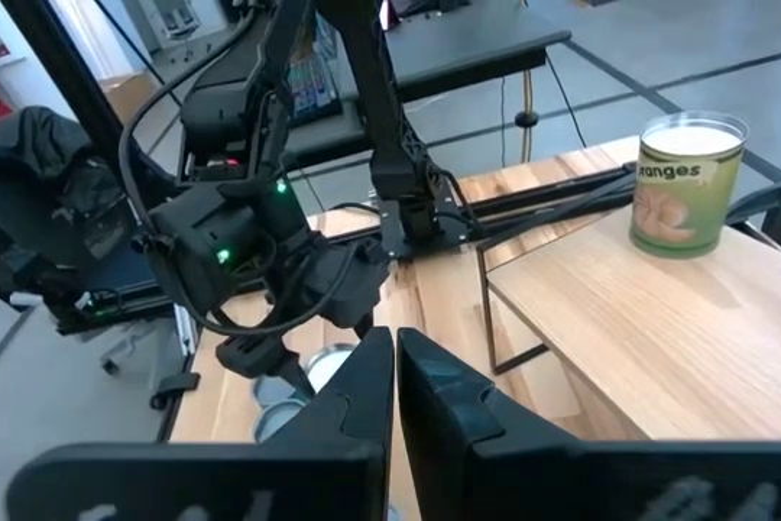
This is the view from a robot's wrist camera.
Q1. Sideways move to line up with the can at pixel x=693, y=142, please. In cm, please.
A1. 24.4 cm right to line up with the can at pixel x=693, y=142.

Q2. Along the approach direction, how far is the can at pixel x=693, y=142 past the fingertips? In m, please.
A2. About 0.260 m, forward only.

